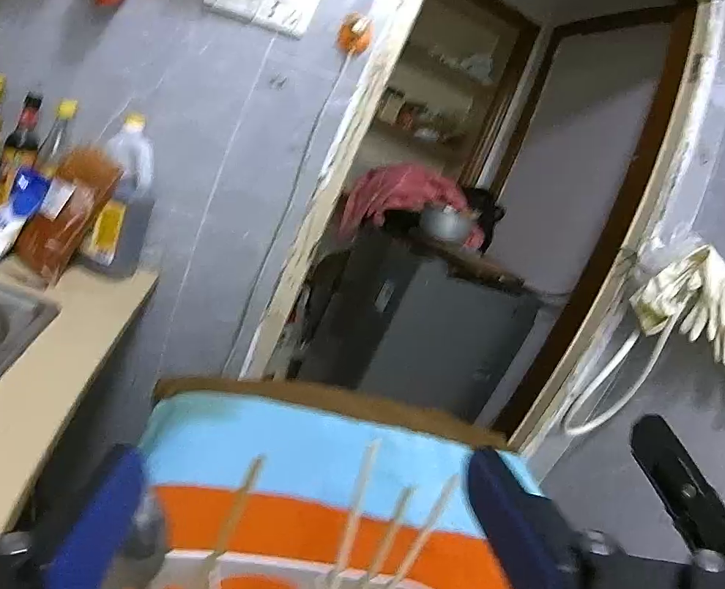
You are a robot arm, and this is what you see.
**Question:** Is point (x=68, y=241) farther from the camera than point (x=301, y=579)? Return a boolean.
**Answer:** true

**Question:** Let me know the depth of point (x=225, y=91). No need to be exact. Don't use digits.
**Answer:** twenty-five inches

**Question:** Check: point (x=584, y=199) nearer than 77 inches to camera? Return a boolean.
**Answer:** true

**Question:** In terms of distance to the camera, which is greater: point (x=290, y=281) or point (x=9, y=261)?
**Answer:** point (x=290, y=281)

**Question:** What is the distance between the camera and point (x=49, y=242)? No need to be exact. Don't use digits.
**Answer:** twenty-one inches

